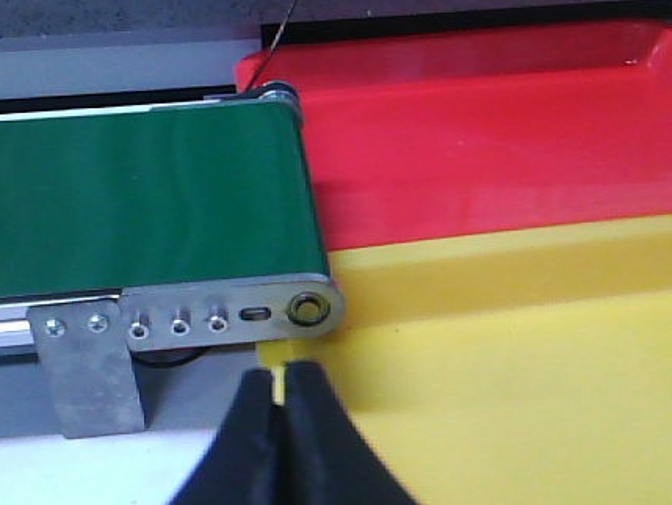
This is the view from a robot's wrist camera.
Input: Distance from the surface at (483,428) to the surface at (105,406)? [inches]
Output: That's roughly 5.9 inches.
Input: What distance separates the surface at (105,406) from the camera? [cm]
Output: That's 30.3 centimeters.
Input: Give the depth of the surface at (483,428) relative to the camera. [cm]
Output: Estimated at 31.3 centimeters.
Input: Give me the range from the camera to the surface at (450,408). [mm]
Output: Its depth is about 321 millimeters.
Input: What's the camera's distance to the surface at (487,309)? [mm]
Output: About 368 millimeters from the camera.
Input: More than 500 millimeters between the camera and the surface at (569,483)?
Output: no
